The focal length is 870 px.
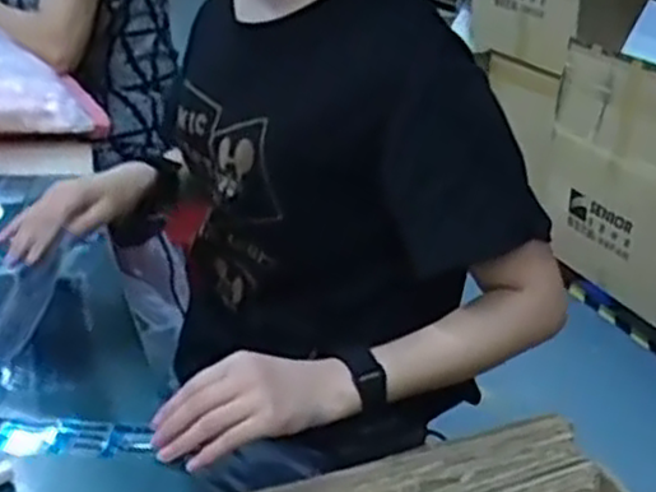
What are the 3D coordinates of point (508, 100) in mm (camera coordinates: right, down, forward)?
(561, -450, 2697)

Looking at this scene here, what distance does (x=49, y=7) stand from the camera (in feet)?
5.14

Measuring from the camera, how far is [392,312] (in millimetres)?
766

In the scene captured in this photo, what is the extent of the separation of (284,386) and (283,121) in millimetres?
215

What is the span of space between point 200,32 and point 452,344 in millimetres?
361

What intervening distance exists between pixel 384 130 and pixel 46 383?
1.097 ft

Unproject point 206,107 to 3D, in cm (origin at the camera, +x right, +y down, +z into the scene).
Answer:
(-9.8, -11.8, 81.9)

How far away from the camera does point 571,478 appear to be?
662 millimetres

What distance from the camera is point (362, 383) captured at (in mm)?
673

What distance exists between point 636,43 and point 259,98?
1.69m

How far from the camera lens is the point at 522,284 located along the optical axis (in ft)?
2.33

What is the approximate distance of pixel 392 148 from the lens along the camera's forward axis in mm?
714

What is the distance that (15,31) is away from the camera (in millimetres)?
1579

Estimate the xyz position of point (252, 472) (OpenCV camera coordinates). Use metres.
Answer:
(-0.066, 0.208, 0.818)

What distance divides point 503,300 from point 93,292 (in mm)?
420

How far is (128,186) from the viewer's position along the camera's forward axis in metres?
0.87

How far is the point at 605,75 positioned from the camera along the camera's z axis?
211.6 centimetres
